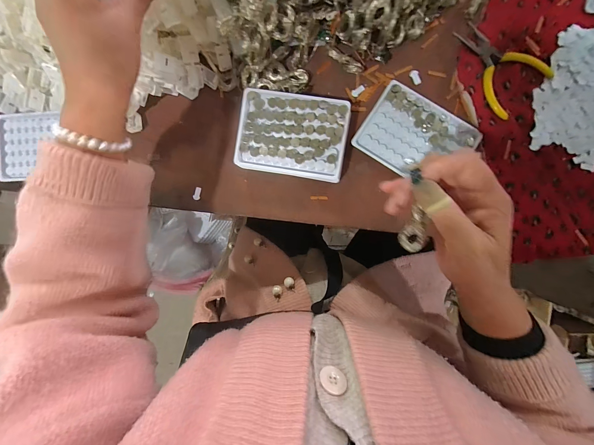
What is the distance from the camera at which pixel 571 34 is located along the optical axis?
30.7 centimetres

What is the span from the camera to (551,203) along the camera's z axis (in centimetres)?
31.5

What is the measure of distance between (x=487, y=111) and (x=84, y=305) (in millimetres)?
487

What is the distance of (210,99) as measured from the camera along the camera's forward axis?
0.354 meters

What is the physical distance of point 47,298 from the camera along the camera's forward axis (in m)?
0.232

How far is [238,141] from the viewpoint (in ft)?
1.071

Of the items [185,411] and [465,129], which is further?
[465,129]

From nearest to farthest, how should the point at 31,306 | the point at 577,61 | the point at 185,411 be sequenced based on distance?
the point at 185,411, the point at 31,306, the point at 577,61

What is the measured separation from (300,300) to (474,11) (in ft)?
1.407

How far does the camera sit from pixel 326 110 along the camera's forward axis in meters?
0.315

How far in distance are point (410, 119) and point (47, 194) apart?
38.3 centimetres

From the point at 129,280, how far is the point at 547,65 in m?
0.535

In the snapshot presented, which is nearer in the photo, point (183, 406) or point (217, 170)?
point (183, 406)

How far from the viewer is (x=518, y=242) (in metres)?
0.318

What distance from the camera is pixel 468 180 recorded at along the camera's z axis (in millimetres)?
209

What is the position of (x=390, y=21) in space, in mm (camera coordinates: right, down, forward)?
(104, -225, 293)

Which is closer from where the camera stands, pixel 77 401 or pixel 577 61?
pixel 77 401

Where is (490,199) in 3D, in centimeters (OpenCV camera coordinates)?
(15.2, -1.8, 20.5)

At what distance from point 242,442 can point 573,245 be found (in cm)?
41.1

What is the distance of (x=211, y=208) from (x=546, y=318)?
1129 mm

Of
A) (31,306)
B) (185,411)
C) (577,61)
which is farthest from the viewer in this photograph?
(577,61)

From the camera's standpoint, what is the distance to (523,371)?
25.8cm

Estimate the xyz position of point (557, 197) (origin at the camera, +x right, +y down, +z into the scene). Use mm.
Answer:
(311, -30, 313)
